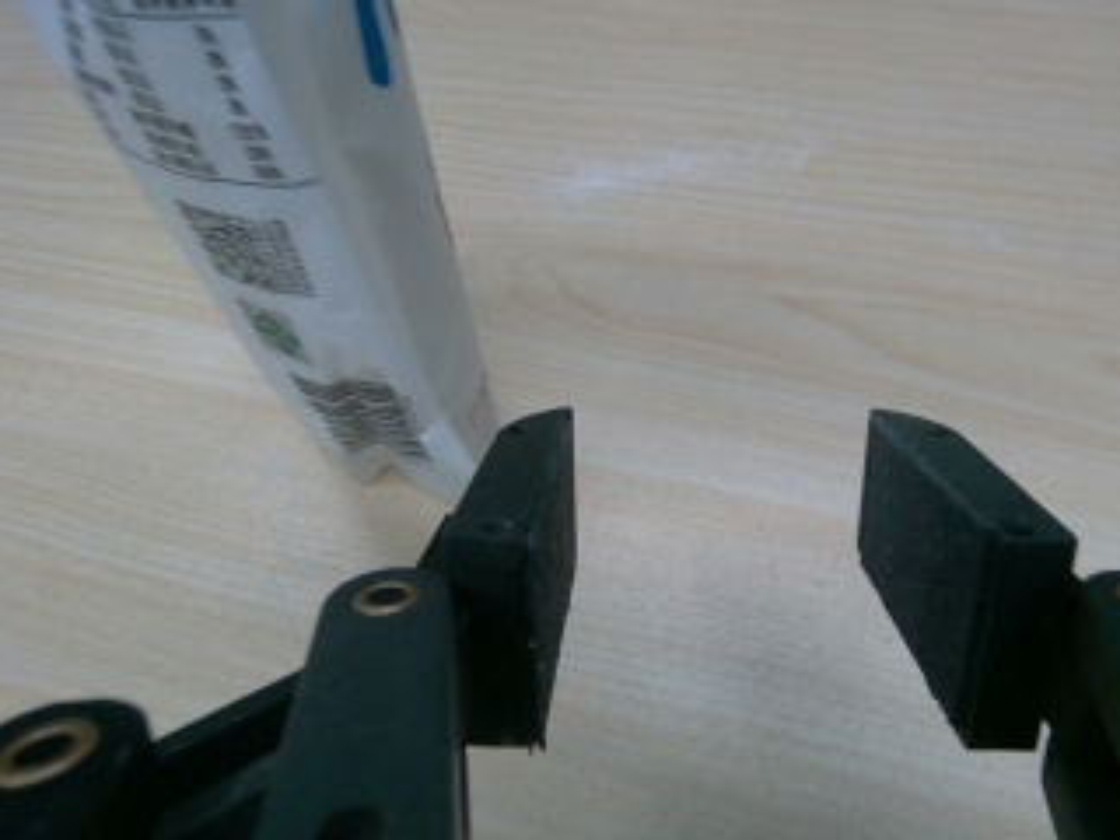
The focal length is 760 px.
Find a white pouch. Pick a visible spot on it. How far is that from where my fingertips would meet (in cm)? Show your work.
Where the fingertips would meet: pixel (713, 463), depth ≈ 11.2 cm
White pouch: pixel (250, 99), depth ≈ 9.7 cm
Forward = object depth − fingertip depth = 9.7 − 11.2 = -1.5 cm
Right of the fingertips ≈ -6.0 cm
Down from the fingertips ≈ -4.7 cm
Distance = √(forward² + right² + down²) = √((-1.5)² + (-6.0)² + (-4.7)²) = 7.8 cm
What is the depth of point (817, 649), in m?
0.153
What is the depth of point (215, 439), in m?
0.194
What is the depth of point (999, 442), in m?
0.185
